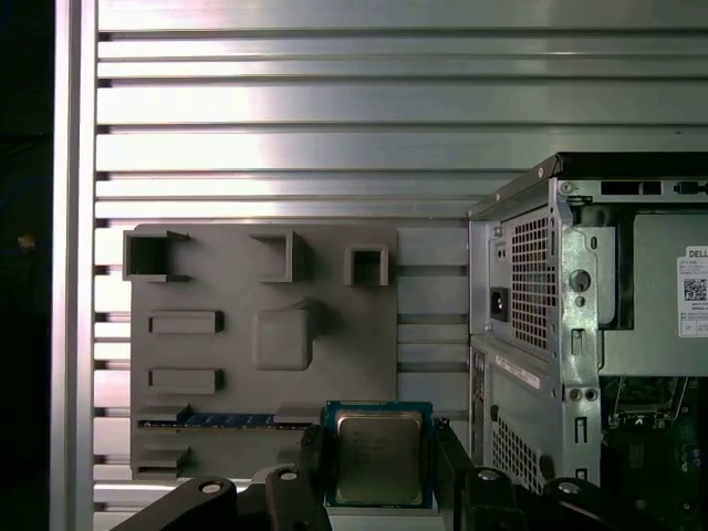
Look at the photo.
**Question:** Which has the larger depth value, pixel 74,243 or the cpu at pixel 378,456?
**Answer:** pixel 74,243

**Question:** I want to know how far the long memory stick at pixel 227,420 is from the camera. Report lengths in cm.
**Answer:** 34.3cm

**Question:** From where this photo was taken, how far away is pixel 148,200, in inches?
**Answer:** 14.6in

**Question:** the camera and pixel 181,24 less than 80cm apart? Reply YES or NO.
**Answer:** YES

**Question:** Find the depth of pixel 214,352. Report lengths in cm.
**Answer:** 35.9cm

